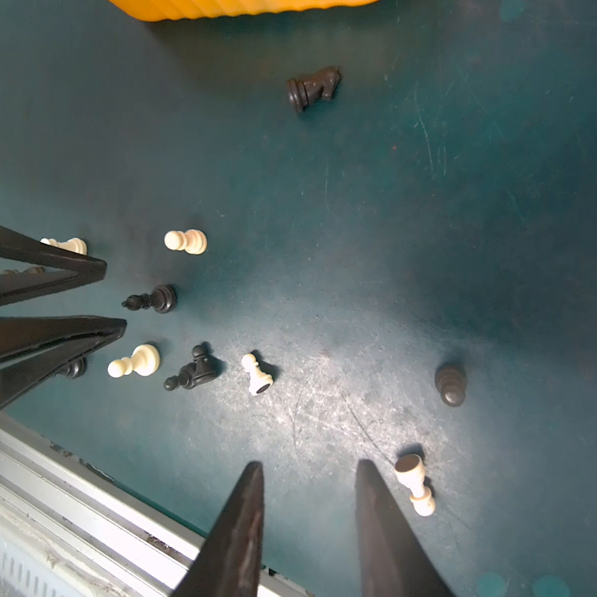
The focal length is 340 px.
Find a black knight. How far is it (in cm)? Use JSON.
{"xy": [314, 88], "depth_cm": 19.7}
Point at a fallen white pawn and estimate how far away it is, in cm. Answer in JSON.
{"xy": [413, 480], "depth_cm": 18.2}
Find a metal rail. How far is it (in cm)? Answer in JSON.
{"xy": [84, 496], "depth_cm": 28.4}
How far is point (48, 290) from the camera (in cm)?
17.1
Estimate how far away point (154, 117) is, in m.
0.25
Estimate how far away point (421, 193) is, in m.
0.19
